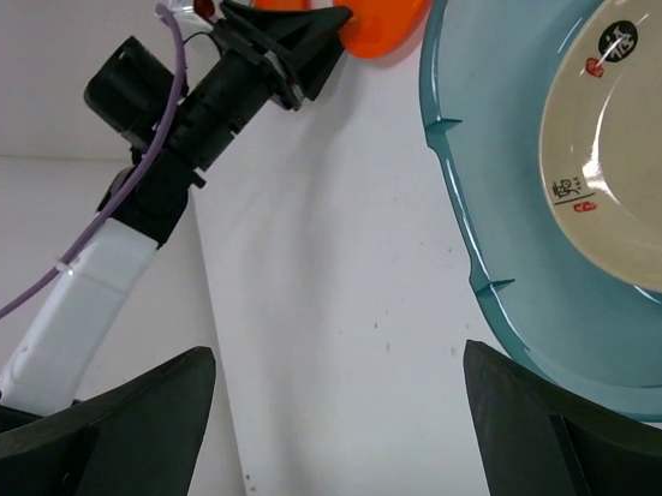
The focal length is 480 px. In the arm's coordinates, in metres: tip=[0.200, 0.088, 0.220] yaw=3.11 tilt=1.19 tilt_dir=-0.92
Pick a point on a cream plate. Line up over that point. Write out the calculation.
Cream plate: at (639, 131)
Where the gripper would land: (659, 309)
Error right in the image ≈ 0.007 m, after correcting for the viewing angle (in raw pixels, the point is left of the landing spot)
Error up in the image ≈ 0.088 m
Image right, in the arm's axes = (cos(yaw), sin(yaw)) = (cos(3.11), sin(3.11)) = (-1.000, 0.032)
Image up, in the arm's axes = (-sin(yaw), cos(yaw)) = (-0.032, -1.000)
Move = error right * image right + error up * image up = 0.007 * (-1.000, 0.032) + 0.088 * (-0.032, -1.000) = (-0.010, -0.088) m
Goal = tip + move = (0.200, 0.088) + (-0.010, -0.088) = (0.190, 0.000) m
Length of the move = sqrt((-0.010)^2 + (-0.088)^2) = 0.089 m
Lined up before the move (within 0.02 m)? 0.089 >= 0.02, so no
